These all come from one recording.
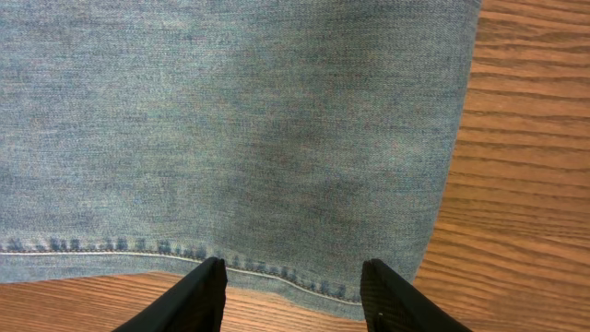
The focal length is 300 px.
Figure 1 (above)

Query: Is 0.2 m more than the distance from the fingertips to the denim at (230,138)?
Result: yes
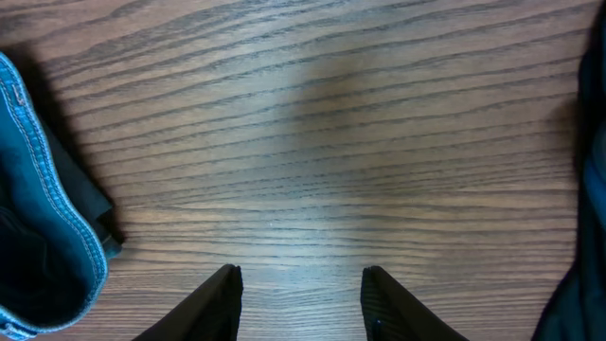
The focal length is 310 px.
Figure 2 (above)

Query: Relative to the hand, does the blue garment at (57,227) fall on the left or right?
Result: left
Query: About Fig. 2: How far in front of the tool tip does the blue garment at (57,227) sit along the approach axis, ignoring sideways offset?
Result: 0.080 m
